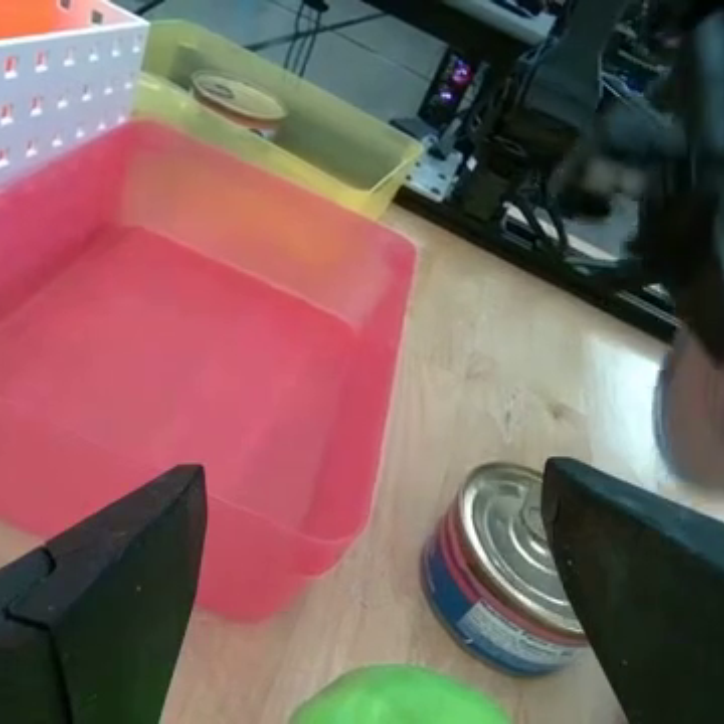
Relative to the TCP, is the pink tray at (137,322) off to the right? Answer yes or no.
No

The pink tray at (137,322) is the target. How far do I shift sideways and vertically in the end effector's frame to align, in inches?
The sideways and vertical offset from the gripper's axis to the pink tray at (137,322) is 4.1 in left and 1.6 in down.

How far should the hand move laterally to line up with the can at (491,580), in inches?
Centering the tool tip on the can at (491,580) calls for a sideways translation of 2.3 in right.

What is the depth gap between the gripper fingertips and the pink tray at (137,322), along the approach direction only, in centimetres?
The approach depth from the fingertips to the pink tray at (137,322) is about 24.4 cm.

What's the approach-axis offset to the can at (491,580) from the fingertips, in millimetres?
Depth-wise, along the approach, the can at (491,580) lies in front of the fingers by 113 mm.

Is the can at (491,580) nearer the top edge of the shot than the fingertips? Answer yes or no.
No.

